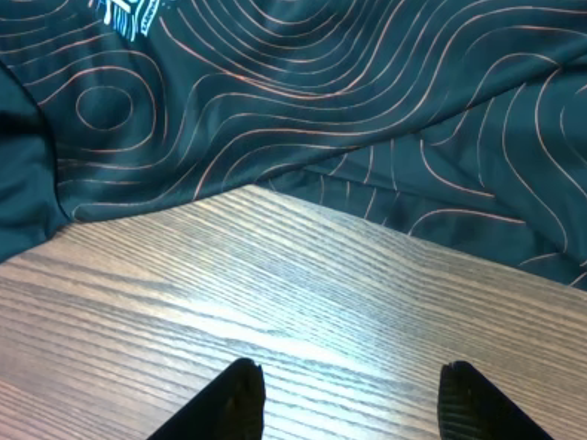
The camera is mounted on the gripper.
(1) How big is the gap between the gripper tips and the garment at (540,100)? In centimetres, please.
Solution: 20.1 centimeters
